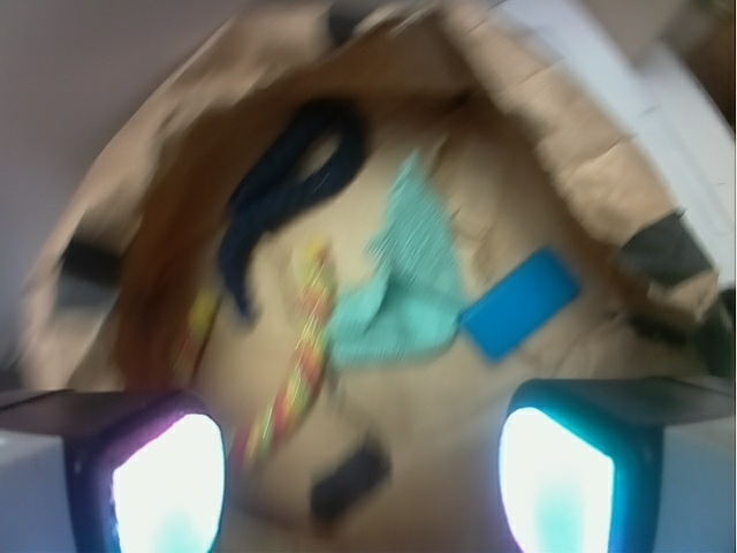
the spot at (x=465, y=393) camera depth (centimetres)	19.3
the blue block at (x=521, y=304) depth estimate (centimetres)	19.6
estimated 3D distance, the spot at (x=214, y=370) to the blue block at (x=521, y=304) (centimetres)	16.9
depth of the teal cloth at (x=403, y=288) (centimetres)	19.8
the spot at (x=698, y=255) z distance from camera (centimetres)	10.1
